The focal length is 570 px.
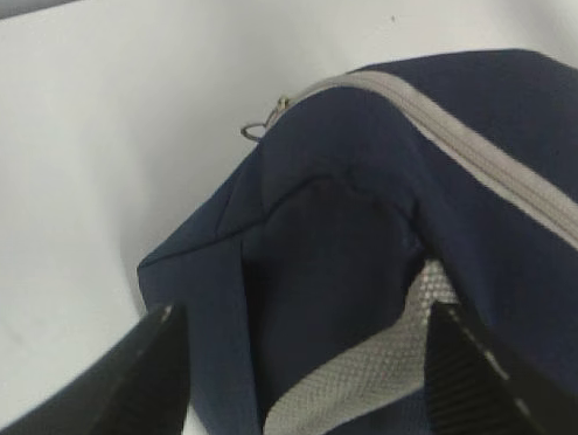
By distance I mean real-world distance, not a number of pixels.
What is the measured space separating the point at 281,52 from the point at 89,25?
0.133 meters

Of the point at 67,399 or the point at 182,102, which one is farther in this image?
the point at 182,102

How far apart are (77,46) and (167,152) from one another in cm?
9.1

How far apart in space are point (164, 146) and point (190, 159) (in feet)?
0.062

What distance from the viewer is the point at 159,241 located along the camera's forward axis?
35.1 centimetres

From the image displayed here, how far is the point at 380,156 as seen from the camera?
6.21 inches

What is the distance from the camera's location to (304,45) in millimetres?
422

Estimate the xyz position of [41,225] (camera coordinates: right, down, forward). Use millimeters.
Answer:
(-143, 4, 334)

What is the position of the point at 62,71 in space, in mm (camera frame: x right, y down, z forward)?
(-144, -92, 363)

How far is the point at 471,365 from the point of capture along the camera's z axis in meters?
0.106

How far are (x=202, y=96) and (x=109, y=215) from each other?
0.103 metres

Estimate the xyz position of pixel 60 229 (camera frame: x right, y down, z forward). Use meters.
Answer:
(-0.133, 0.007, 0.337)

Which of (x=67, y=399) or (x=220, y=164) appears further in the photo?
(x=220, y=164)

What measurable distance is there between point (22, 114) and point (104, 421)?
30.9 centimetres

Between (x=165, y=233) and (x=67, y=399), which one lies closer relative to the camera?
(x=67, y=399)

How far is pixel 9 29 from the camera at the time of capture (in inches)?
14.14

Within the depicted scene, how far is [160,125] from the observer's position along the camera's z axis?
1.220 feet

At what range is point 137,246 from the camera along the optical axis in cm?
34.6

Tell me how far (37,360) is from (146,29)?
0.724 ft

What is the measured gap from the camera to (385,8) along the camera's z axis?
1.488 feet

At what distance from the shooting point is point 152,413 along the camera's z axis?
11.1 centimetres
